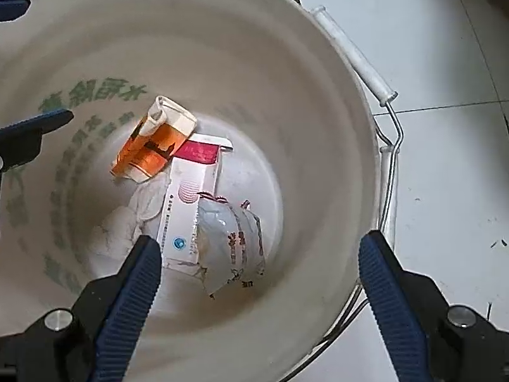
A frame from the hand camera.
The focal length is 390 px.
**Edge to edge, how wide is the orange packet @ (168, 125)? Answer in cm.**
about 4.5 centimeters

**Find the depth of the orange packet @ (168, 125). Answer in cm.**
about 36.1 centimeters

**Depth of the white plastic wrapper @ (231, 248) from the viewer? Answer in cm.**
about 31.1 centimeters

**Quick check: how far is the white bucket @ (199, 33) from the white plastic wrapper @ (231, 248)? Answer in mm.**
about 171 millimeters

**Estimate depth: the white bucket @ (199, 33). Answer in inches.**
about 10.0 inches

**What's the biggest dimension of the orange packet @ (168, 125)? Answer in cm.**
about 8.7 centimeters

